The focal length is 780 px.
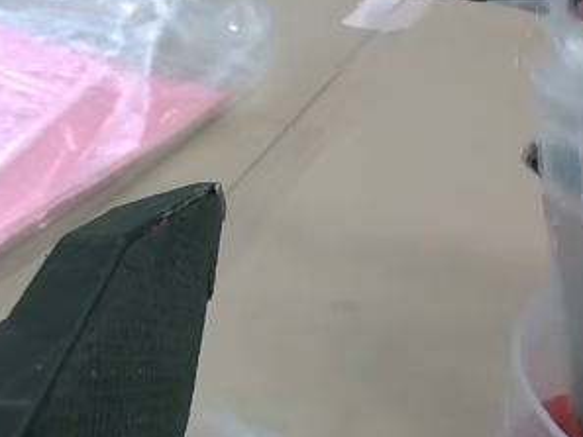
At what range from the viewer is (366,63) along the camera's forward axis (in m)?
0.58

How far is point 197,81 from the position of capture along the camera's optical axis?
505 mm

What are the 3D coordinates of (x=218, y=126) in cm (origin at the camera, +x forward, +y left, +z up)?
(50.2, 4.4, 5.9)

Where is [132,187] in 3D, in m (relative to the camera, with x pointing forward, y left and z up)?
(0.444, 0.085, 0.018)

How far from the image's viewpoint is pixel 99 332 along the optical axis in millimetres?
72

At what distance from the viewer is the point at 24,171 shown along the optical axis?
423 mm

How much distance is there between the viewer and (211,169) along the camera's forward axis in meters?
0.46

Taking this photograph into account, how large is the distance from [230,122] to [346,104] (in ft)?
0.26

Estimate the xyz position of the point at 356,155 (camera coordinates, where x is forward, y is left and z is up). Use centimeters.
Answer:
(47.3, -4.0, 3.9)

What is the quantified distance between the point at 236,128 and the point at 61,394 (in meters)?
0.44

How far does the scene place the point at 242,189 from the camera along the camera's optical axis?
0.45 metres

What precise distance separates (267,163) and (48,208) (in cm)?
12.4

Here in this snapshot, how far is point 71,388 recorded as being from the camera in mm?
67

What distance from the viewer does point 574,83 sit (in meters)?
0.18

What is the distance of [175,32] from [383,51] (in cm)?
16.4

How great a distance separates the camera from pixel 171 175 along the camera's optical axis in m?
0.46

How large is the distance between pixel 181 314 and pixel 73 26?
1.603 feet
